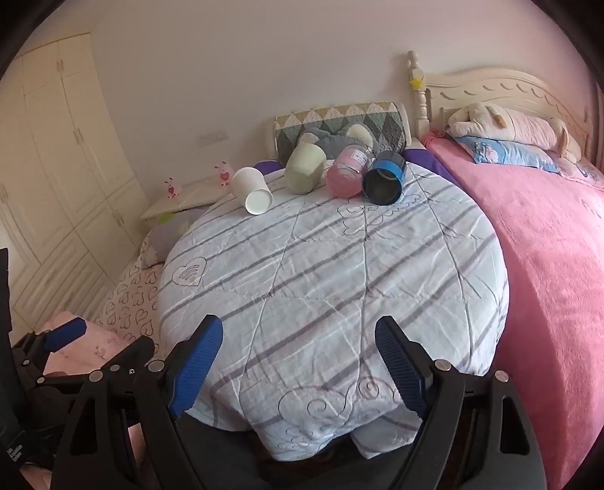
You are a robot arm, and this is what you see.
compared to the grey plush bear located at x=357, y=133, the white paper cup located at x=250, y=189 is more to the left in this shot.
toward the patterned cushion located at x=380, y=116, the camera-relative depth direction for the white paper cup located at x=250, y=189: farther
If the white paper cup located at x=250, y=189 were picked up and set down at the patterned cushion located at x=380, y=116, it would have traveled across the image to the right.
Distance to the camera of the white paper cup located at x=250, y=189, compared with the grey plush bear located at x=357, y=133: closer.
